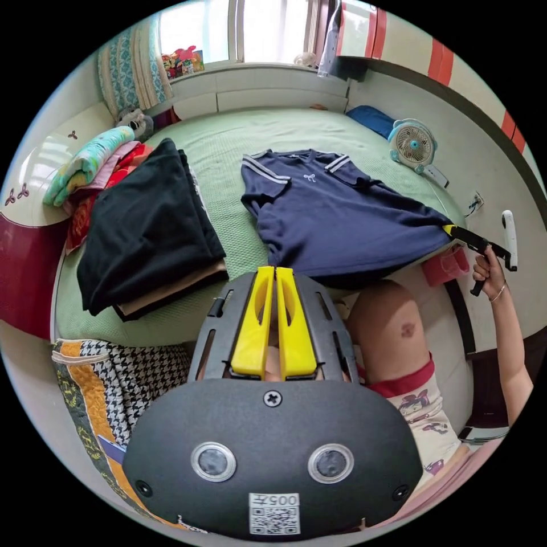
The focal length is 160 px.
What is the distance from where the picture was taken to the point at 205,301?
389 mm

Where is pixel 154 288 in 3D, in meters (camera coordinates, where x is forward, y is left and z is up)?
(0.288, 0.266, -0.025)

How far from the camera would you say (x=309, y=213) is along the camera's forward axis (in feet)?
1.589

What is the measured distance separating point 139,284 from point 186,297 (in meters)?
0.144

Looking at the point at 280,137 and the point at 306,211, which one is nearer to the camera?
the point at 306,211

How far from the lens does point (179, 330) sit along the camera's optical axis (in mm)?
379

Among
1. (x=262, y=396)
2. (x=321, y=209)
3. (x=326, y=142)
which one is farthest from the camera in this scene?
(x=326, y=142)

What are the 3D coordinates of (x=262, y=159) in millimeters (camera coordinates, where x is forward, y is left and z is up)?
(583, 62, 510)

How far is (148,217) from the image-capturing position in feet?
0.890

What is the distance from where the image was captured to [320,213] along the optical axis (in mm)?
485

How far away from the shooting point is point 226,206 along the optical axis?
18.80 inches

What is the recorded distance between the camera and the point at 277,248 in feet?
1.407

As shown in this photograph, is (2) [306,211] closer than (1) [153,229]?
No

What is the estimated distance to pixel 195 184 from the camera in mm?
387

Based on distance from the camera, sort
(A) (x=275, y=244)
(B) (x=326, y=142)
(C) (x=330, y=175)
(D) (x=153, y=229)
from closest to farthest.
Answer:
1. (D) (x=153, y=229)
2. (A) (x=275, y=244)
3. (C) (x=330, y=175)
4. (B) (x=326, y=142)

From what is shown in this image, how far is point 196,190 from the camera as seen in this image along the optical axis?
1.259ft

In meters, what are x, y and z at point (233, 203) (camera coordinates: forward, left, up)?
(0.485, 0.141, 0.245)

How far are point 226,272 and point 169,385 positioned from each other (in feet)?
1.832

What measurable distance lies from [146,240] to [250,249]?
0.271m

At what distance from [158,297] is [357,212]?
0.651m

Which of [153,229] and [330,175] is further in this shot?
[330,175]

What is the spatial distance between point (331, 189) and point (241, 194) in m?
0.337

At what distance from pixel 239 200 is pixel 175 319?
1.367 feet
